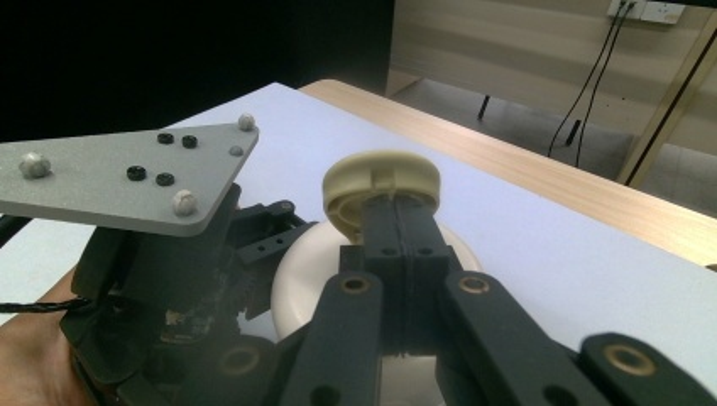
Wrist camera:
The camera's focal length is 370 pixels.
the point at <103, 268> to the point at <136, 220> straight line (cm) = 3
dist the point at <462, 71> to the point at <694, 241> (cm) = 128
est. distance the point at <513, 63> to the point at <44, 337> (cm) = 147
range to the point at <136, 220> (cm) = 8
distance camera to the point at <44, 337> (cm) = 13
the point at <513, 63> distance from viewpoint (cm) = 132
nearer of the point at <706, 119> and the point at <103, 268> = point at <103, 268>
